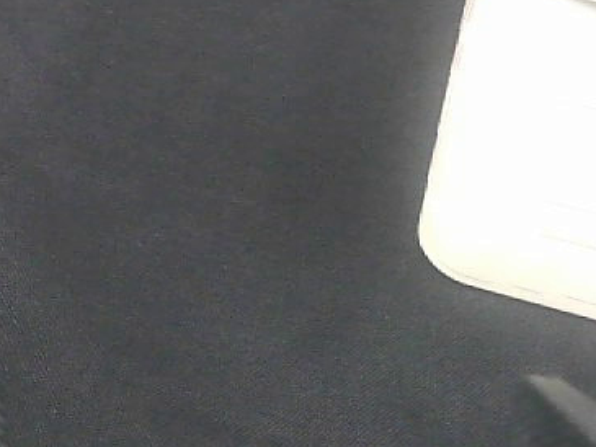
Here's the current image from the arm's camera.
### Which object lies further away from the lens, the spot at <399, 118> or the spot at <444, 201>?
The spot at <399, 118>.

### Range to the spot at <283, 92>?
53.1 cm.

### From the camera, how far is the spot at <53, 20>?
54.7 cm.

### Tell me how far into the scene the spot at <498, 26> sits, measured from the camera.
31.5 cm.

